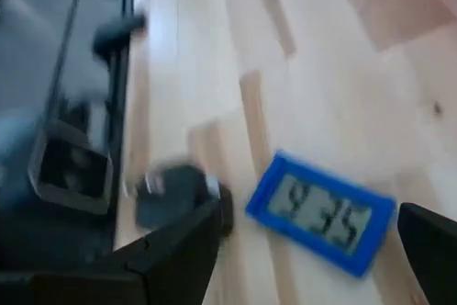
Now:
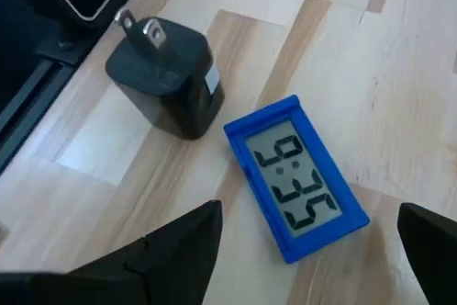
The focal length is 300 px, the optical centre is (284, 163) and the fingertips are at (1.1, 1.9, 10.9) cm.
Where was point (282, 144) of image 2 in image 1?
[294, 192]
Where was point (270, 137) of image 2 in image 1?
[282, 194]
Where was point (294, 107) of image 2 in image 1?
[283, 163]
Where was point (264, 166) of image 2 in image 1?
[293, 217]
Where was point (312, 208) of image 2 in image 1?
[349, 223]
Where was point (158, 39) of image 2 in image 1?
[159, 183]
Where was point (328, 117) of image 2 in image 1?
[313, 149]
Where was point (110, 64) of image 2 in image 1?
[140, 219]
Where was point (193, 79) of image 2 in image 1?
[199, 194]
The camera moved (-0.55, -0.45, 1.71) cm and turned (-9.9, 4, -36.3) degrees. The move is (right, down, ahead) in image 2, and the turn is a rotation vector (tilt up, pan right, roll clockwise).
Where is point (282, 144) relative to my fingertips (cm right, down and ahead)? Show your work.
Match in image 1: (294, 192)
Lens distortion: small
Corrected for the turn = (294, 192) rotated by (9.9, -4, 36.3) degrees = (271, 137)
Shift in x = 271 - 282 = -11 px
Pixels from centre = 271 - 284 = -13 px
Depth = (focal length * move right - pixels from centre * move ahead) / shift = (300 * (-0.55) - (-13) * 1.71) / (-11) = (-165 - (-22.23)) / (-11) = -142.77 / (-11) = 13.0 cm
Right of the camera = (x - centre x) * depth / focal length = (282 - 284) * 13.0 / 300 = -0.1 cm
Down from the camera = (y - centre y) * depth / focal length = (144 - 163) * 13.0 / 300 = -0.8 cm
From the fingertips = (right, down, depth) - fingertips = (-0.1, -0.8, 13.0) - (1.1, 1.9, 10.9) = (-1.2, -2.7, 2.1) cm
Between the fingers? no
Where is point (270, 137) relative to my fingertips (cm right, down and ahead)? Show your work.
Match in image 1: (282, 194)
Lens distortion: small, but the shift is too small to rely on once the turn is undone
Estimated depth ≈ 12.8 cm
Right of the camera = (x - centre x) * depth / focal length = (270 - 284) * 12.8 / 300 = -0.6 cm
Down from the camera = (y - centre y) * depth / focal length = (137 - 163) * 12.8 / 300 = -1.1 cm
From the fingertips = (right, down, depth) - fingertips = (-0.6, -1.1, 12.8) - (1.1, 1.9, 10.9) = (-1.7, -3.0, 1.9) cm
Between the fingers? no
